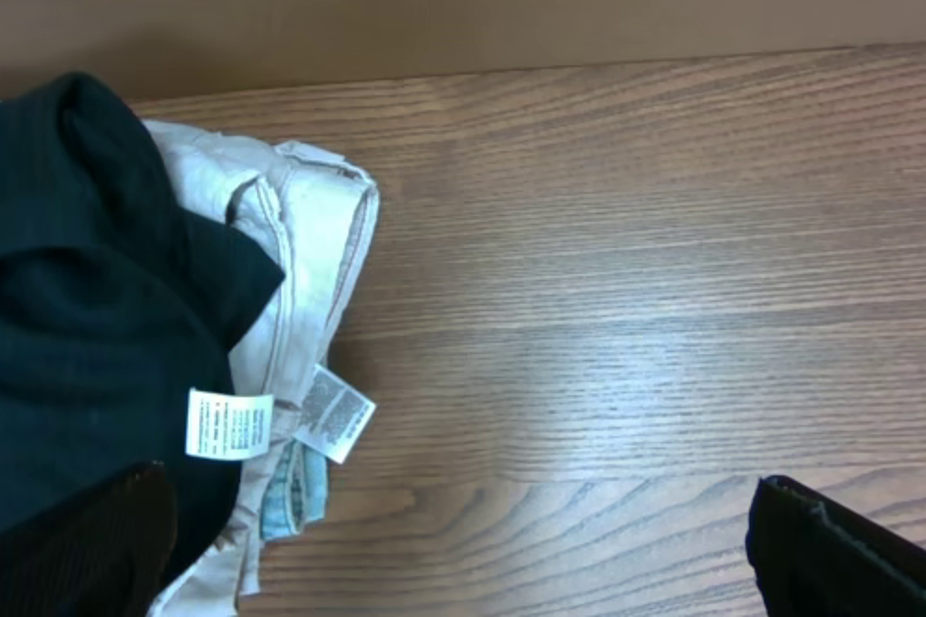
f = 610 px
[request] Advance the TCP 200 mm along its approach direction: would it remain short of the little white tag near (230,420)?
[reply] nope
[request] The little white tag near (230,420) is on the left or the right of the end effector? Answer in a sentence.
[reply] In this image, the little white tag near (230,420) sits on the gripper's left.
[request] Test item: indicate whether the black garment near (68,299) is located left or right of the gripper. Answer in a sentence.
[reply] Relative to the end effector, the black garment near (68,299) falls on the left.
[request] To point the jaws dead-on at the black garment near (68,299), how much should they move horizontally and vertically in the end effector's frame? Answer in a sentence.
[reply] It's 147 mm to the left and 31 mm down in the gripper's frame.
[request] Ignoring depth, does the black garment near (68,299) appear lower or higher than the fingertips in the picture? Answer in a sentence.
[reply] The black garment near (68,299) is higher in the picture.
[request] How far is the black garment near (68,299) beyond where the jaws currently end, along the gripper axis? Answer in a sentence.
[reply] The along-axis distance from the fingertips to the black garment near (68,299) works out to 126 mm.
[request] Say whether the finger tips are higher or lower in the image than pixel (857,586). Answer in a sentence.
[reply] The finger tips are higher in the image.
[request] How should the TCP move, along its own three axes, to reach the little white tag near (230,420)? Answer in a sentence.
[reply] It's 92 mm to the left, 80 mm down and 117 mm forward.
